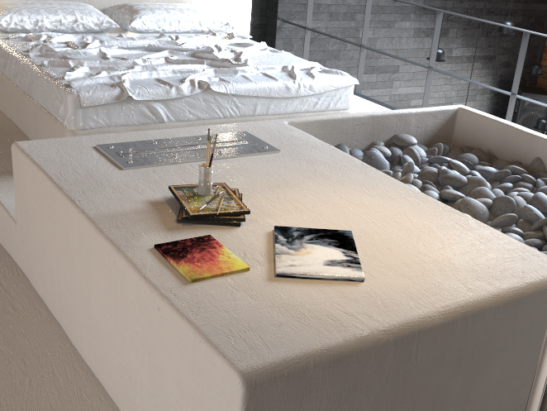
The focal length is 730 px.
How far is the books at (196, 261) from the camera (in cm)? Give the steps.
Opposite edges: (154, 245), (249, 268)
Actual span ≈ 28.8 cm
Span in pixels = √((249 - 154)² + (268 - 245)²) = 98 px
Distance = focal length · actual span / span in pixels = 730 · 28.8 / 98 = 214.5 cm
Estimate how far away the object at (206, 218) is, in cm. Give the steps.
Opposite edges: (177, 212), (244, 221)
Actual span ≈ 23.3 cm
Span in pixels = √((244 - 177)² + (221 - 212)²) = 68 px
Distance = focal length · actual span / span in pixels = 730 · 23.3 / 68 = 250.1 cm
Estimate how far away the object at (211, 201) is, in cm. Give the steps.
Opposite edges: (200, 210), (224, 189)
Actual span ≈ 10.8 cm
Span in pixels = √((224 - 200)² + (210 - 189)²) = 32 px
Distance = focal length · actual span / span in pixels = 730 · 10.8 / 32 = 246.4 cm
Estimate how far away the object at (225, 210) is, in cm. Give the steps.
Opposite edges: (181, 206), (249, 210)
Actual span ≈ 23.4 cm
Span in pixels = √((249 - 181)² + (210 - 206)²) = 68 px
Distance = focal length · actual span / span in pixels = 730 · 23.4 / 68 = 251.2 cm
